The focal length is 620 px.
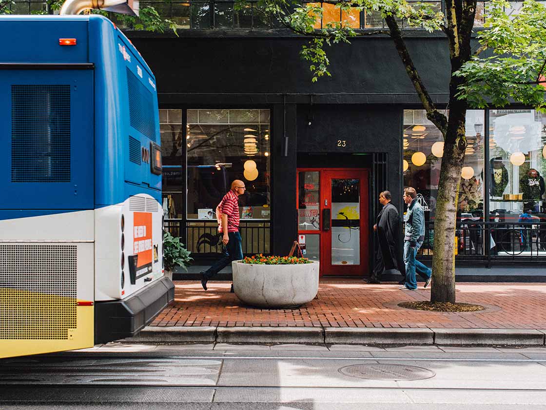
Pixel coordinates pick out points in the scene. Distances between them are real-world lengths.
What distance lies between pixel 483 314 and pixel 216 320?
4.04m

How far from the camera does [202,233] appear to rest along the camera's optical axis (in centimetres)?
1365

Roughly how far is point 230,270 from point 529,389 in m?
8.51

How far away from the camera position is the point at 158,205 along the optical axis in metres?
7.00

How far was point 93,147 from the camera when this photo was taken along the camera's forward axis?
5.10m

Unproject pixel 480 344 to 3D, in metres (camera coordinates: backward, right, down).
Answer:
(-8.03, 2.64, 1.78)

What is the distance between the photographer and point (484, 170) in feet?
46.5

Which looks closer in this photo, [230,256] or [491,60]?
[230,256]

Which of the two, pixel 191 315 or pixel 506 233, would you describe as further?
pixel 506 233

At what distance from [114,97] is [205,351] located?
11.4 ft

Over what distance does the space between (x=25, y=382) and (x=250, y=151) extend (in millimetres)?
8661

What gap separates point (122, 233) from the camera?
5.25 m

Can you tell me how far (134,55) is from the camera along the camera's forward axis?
20.0 feet

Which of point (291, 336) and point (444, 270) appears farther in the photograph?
point (444, 270)

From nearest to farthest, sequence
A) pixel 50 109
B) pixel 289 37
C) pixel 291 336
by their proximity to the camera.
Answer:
1. pixel 50 109
2. pixel 291 336
3. pixel 289 37

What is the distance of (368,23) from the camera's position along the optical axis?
13729 mm

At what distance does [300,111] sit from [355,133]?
129cm

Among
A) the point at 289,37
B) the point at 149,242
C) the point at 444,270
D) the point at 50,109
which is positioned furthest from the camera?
the point at 289,37

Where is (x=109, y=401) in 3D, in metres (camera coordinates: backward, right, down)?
(-5.28, -1.40, 1.68)

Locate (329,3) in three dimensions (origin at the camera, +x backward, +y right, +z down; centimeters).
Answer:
(-1159, 104, -374)

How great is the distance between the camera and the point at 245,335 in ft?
26.2

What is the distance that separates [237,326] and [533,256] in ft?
27.9

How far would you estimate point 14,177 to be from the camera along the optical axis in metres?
5.07
